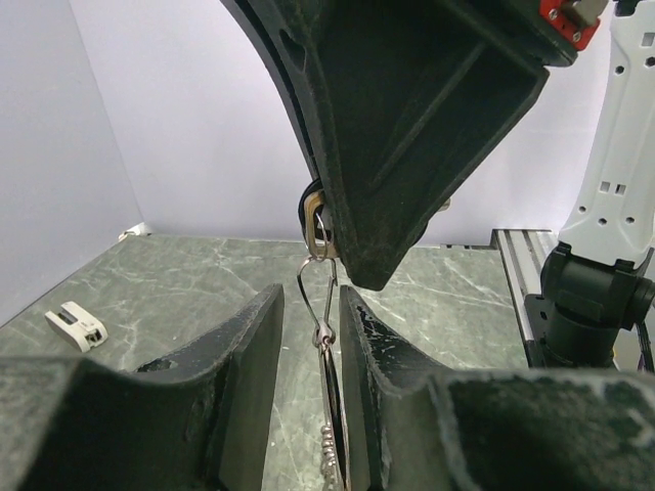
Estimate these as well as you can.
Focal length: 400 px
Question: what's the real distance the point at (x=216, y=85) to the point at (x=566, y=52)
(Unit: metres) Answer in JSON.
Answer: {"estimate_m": 0.673}

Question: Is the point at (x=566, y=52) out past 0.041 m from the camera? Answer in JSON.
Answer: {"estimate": true}

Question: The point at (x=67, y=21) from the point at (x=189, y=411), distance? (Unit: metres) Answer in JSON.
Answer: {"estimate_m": 0.830}

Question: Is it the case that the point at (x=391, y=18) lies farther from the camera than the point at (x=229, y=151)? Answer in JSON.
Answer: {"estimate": false}

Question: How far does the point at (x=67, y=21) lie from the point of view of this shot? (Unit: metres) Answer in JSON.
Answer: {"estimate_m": 0.657}

